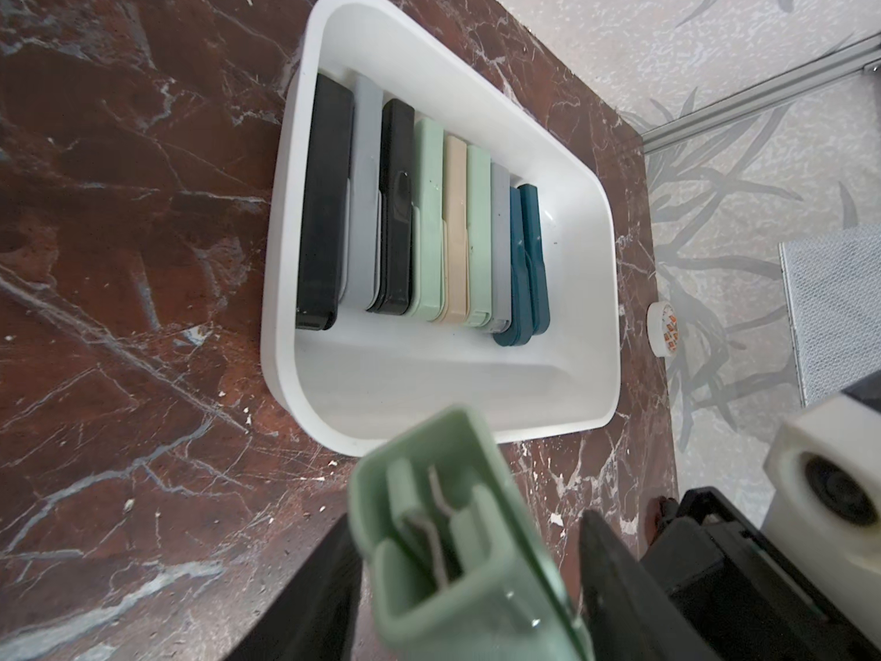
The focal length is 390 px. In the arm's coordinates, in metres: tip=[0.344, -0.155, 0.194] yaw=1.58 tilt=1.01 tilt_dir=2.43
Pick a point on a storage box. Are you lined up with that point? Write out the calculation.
Storage box: pixel (279, 277)
Where the gripper would land, going straight down: (233, 460)
Error right in the picture: about -0.011 m (as if seen from straight overhead; perspective puts the point's pixel right of the landing spot)
Error up in the picture: about 0.081 m
Picture right, in the arm's axes = (cos(yaw), sin(yaw)) = (cos(1.58), sin(1.58)) = (-0.009, 1.000)
Picture up, in the arm's axes = (-sin(yaw), cos(yaw)) = (-1.000, -0.009)
Move = error right * picture right + error up * picture up = -0.011 * (-0.009, 1.000) + 0.081 * (-1.000, -0.009) = (-0.081, -0.012) m
Target = tip + move = (0.344, -0.155) + (-0.081, -0.012) = (0.263, -0.167) m
Length of the move = sqrt((-0.081)^2 + (-0.012)^2) = 0.082 m
Lined up (within 0.02 m)? 0.082 >= 0.02, so no
